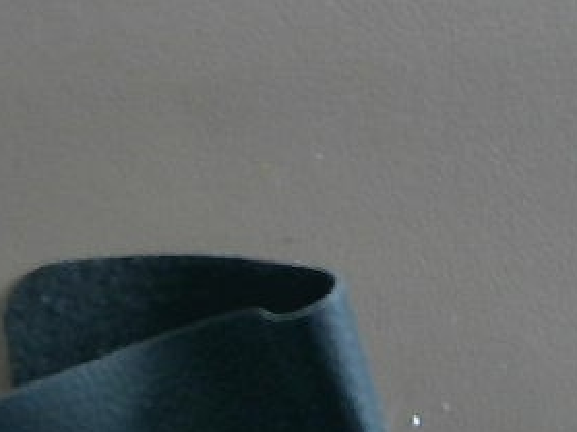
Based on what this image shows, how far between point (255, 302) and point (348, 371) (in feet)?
0.062

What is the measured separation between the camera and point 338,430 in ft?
0.519

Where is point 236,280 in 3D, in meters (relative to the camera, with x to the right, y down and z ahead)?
(-0.008, 0.010, 0.158)

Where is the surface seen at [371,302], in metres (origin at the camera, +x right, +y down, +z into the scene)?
(0.014, 0.014, 0.161)

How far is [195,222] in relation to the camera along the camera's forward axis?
0.159 meters

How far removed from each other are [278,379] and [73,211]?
0.044 m

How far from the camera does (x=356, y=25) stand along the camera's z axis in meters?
0.149

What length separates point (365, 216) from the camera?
0.515 feet

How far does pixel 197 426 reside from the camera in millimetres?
157

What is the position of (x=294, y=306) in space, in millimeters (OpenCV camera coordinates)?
(1, 15, 157)

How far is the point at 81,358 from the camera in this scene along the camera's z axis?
0.162 m

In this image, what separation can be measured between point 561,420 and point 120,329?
76 millimetres

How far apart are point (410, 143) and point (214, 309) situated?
0.138 feet

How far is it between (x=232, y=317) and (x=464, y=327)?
0.039m

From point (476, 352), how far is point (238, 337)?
4.0 cm

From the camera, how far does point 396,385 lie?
0.164m

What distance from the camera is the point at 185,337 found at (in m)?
0.156

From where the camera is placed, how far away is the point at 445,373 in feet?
0.536
